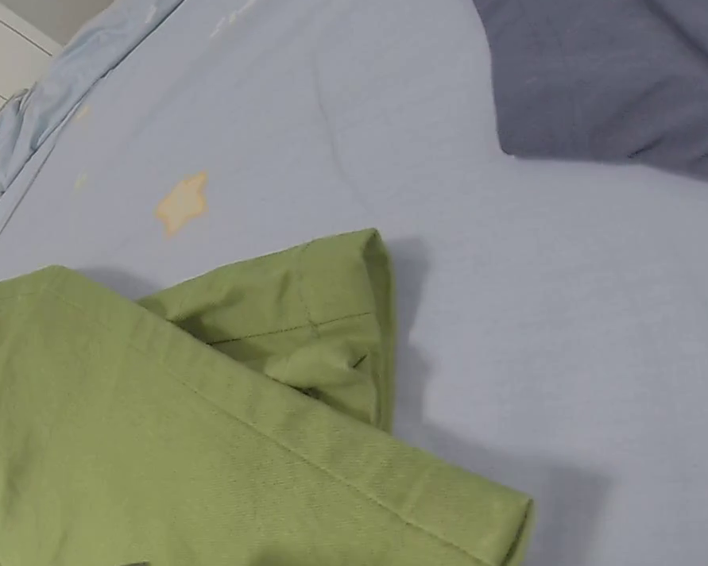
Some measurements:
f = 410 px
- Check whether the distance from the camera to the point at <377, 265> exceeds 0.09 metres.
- Yes.
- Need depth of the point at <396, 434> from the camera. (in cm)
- 9.8 centimetres.
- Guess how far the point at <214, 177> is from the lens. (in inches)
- 8.1 inches.
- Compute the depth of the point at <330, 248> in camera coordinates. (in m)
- 0.114 metres.
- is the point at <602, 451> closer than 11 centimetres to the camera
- Yes.
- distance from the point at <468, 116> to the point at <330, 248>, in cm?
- 7.0 centimetres.
